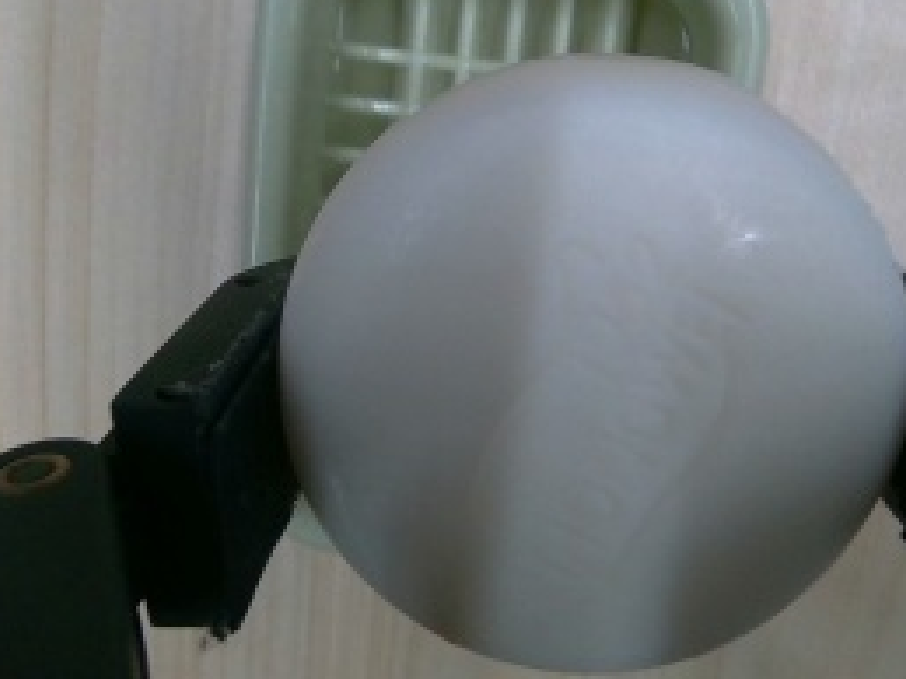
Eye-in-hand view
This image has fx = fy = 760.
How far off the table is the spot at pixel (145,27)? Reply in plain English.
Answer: It's 0 millimetres up.
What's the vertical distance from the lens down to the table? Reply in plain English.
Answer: The camera is at 162 millimetres.
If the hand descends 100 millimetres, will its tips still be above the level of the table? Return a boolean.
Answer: false
